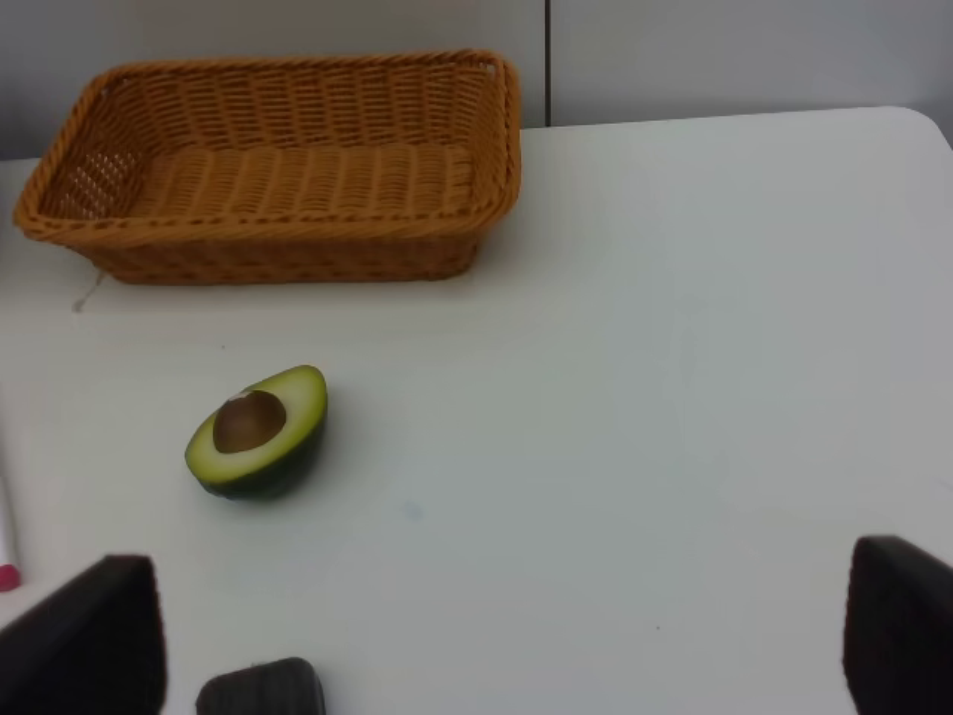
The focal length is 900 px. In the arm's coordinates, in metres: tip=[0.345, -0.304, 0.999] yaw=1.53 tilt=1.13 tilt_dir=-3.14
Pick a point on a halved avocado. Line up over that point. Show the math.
Halved avocado: at (261, 432)
Spot straight below the gripper: below the image
Gap right in the image ≈ -0.117 m
Gap up in the image ≈ 0.211 m
Image right, in the arm's axes = (cos(yaw), sin(yaw)) = (cos(1.53), sin(1.53)) = (0.041, 0.999)
Image up, in the arm's axes = (-sin(yaw), cos(yaw)) = (-0.999, 0.041)
Move = gap right × image right + gap up × image up = -0.117 × (0.041, 0.999) + 0.211 × (-0.999, 0.041) = (-0.216, -0.108) m
New position = tip + move = (0.345, -0.304) + (-0.216, -0.108) = (0.129, -0.412) m
Distance to move = √((-0.216)² + (-0.108)²) = 0.241 m
Lined up before the move (within 0.02 m)? 0.241 ≥ 0.02, so no
